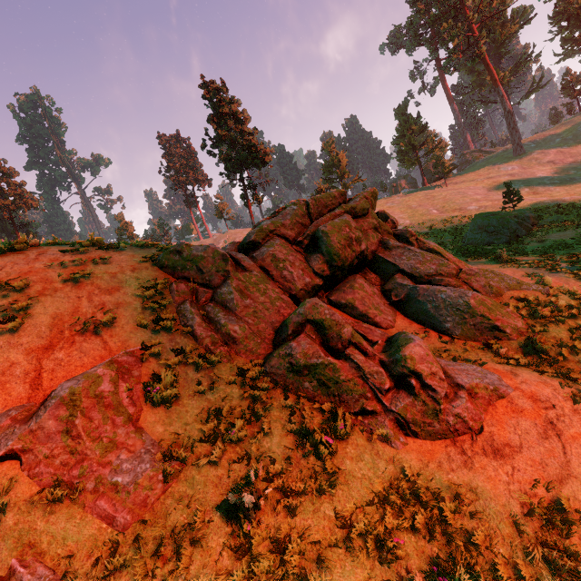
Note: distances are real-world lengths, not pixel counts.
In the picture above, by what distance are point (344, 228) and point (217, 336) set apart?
216 inches

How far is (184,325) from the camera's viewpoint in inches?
275

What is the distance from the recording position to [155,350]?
20.1 feet

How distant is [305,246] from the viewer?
998cm

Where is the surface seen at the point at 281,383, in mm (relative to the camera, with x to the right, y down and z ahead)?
(-189, 2043, 6379)

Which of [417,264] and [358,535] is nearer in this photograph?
[358,535]

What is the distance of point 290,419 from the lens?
5.79 metres

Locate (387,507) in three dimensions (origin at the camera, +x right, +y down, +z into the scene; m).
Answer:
(1.57, 3.53, 4.71)

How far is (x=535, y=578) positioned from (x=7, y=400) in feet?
27.5

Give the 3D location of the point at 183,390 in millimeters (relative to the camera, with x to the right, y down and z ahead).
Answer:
(-2127, 2000, 5793)

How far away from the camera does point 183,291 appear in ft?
25.8

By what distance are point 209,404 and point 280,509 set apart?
2.23 meters

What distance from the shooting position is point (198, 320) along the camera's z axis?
23.1ft

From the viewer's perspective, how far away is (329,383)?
20.2 ft

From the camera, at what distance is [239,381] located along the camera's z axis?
632cm

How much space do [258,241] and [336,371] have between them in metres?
5.13

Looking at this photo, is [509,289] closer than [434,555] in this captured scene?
No

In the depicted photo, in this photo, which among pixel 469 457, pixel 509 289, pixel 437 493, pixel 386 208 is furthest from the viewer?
pixel 386 208

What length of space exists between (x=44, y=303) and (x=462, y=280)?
11.7m

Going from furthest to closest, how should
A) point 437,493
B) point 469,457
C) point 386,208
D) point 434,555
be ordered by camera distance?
1. point 386,208
2. point 469,457
3. point 437,493
4. point 434,555

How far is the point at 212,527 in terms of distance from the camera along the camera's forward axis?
4316mm

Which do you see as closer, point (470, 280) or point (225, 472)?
point (225, 472)

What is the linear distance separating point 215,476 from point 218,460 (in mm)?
233
